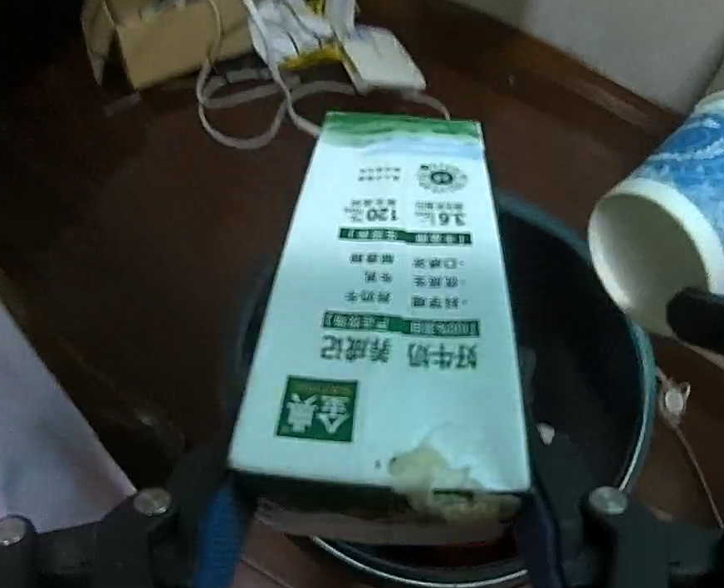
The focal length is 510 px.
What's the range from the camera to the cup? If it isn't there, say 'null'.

11.8 centimeters

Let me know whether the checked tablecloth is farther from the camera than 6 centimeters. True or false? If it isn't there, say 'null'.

null

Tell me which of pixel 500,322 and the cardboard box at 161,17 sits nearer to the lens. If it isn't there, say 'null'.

pixel 500,322

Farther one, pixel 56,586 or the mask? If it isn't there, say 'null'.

null

